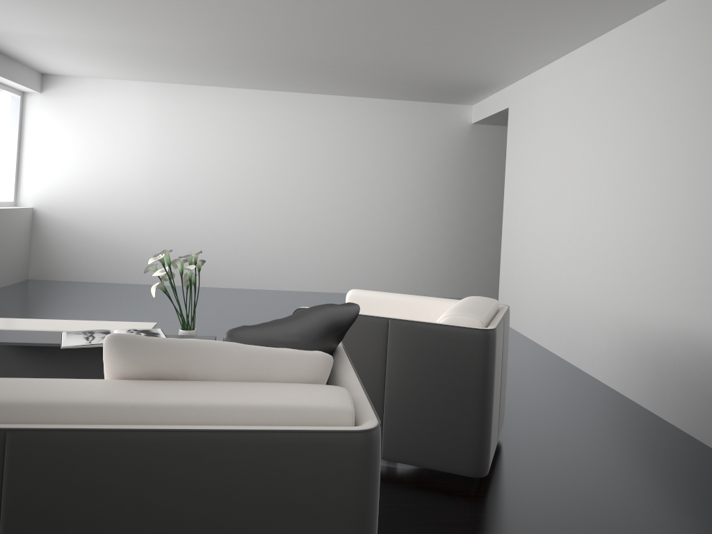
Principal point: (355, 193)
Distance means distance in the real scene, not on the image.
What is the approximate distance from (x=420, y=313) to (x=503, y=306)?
44 cm

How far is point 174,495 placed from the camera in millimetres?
1253

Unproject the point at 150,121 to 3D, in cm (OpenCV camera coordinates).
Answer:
(-254, -89, 757)

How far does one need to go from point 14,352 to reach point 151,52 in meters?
3.38

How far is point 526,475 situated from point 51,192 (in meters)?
6.64

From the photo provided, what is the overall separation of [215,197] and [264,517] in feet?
21.6

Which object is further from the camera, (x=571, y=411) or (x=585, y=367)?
(x=585, y=367)

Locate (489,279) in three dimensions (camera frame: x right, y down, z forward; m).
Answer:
(1.74, 1.12, 7.95)

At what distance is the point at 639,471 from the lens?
279 cm

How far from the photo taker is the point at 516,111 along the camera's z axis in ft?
20.7

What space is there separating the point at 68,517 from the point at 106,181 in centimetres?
680

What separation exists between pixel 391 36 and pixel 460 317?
2927mm

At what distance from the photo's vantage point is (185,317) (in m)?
5.67

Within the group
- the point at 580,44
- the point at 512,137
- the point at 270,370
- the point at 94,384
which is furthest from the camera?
the point at 512,137

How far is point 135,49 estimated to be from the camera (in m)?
5.89

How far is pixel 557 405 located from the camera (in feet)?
12.1

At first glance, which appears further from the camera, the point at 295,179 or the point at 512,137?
the point at 295,179

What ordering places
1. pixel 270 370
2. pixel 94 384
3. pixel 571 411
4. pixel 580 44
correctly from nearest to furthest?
pixel 94 384, pixel 270 370, pixel 571 411, pixel 580 44

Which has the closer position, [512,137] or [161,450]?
[161,450]

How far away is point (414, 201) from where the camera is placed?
786cm

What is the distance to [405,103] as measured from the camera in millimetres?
7866

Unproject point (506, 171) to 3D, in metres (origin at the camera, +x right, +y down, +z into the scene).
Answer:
(1.60, -0.24, 6.50)

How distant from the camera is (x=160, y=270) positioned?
3.78m
